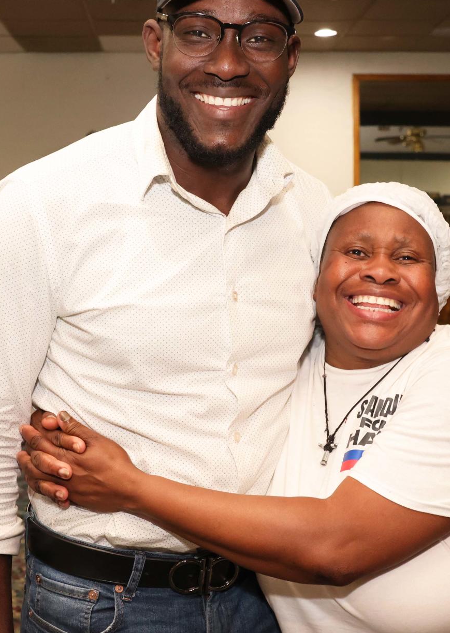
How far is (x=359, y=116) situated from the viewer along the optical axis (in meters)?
8.17

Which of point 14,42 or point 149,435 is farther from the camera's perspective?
point 14,42

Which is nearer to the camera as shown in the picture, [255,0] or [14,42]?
[255,0]

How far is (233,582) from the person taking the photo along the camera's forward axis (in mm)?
1382

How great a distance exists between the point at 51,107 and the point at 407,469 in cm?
735

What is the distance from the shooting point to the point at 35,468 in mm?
1298

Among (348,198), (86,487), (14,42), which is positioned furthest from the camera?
(14,42)

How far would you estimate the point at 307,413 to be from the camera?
1.50m

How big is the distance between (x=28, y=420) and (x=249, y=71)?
0.69 m

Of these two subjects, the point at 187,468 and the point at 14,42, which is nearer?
the point at 187,468

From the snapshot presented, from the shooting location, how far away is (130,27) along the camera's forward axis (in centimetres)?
701

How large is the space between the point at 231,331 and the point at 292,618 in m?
0.51

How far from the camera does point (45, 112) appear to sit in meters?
7.99

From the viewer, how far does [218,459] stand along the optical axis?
1.35 meters

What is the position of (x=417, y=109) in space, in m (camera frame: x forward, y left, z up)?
(8.28, -1.92, 2.06)

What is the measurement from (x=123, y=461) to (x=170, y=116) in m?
0.59

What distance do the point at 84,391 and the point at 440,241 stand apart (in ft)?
2.26

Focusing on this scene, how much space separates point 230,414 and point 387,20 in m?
6.14

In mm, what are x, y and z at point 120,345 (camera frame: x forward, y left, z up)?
(1310, 166, -46)

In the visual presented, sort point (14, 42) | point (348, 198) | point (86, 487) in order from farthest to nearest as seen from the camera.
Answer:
point (14, 42) → point (348, 198) → point (86, 487)

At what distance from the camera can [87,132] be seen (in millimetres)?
7860

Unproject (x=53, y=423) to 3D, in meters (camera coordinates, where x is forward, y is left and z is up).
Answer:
(1.29, 0.27, -0.17)

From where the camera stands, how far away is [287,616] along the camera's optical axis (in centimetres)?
143
